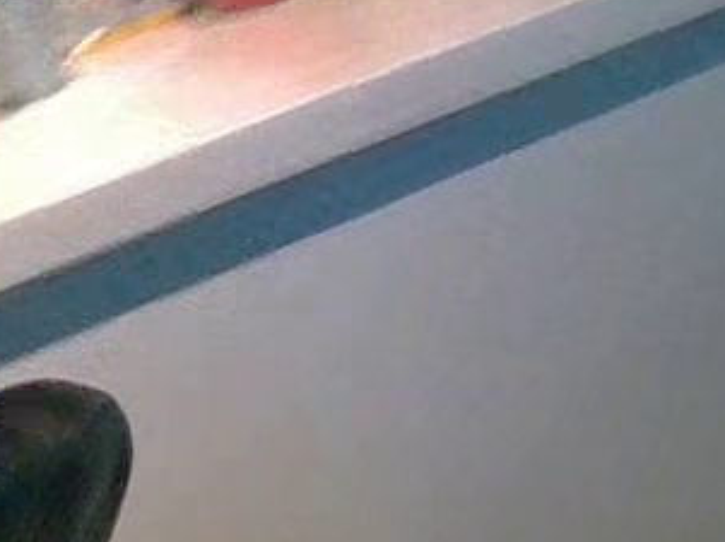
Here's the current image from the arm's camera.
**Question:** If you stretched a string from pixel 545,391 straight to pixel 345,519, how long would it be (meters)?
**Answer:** Roughly 0.140 meters in a straight line.

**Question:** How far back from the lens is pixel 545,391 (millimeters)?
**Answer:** 582 millimeters, roughly.

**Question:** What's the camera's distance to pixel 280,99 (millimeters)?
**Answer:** It's roughly 485 millimeters from the lens.

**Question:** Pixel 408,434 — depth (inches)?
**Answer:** It's roughly 22.1 inches from the lens.

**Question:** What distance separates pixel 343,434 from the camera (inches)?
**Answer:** Roughly 21.5 inches.

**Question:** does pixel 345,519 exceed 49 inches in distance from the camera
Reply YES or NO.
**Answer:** NO

